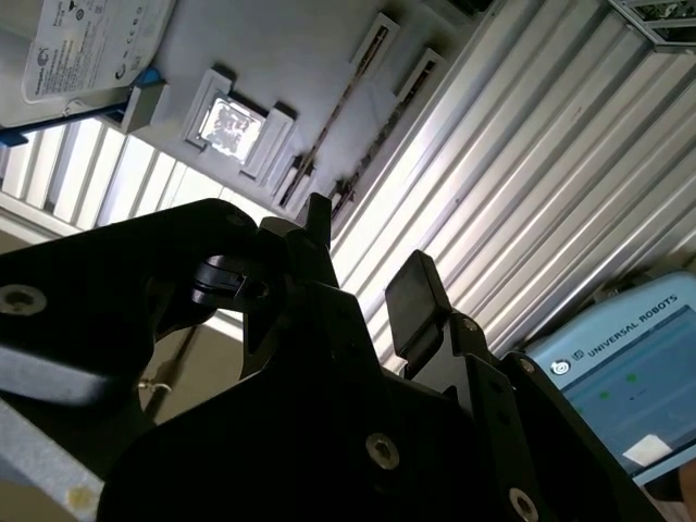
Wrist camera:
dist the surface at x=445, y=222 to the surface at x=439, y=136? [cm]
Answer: 6.9
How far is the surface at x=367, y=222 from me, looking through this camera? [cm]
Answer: 34.7
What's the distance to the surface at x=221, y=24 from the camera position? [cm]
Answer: 27.6
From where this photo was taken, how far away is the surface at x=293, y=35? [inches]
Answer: 10.9
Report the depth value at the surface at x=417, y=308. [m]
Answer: 0.135
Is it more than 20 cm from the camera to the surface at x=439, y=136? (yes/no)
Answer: Yes
